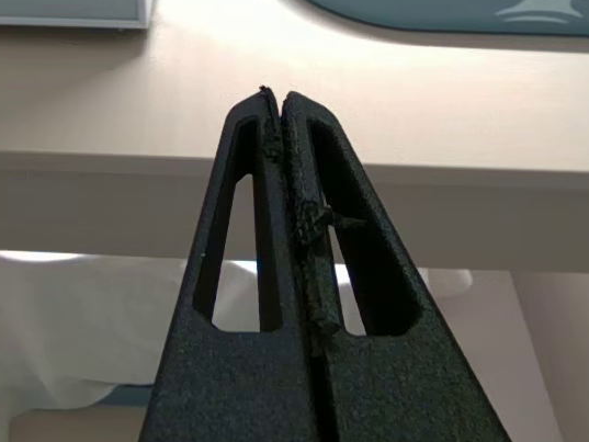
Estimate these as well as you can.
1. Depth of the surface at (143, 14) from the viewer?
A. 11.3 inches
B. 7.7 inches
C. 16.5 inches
C.
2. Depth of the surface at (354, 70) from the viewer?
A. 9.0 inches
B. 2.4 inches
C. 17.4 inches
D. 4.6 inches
C.
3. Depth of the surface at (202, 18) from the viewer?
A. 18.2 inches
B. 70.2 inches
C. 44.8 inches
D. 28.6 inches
A.
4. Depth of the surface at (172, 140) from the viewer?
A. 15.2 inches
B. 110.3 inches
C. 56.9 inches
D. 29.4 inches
A.
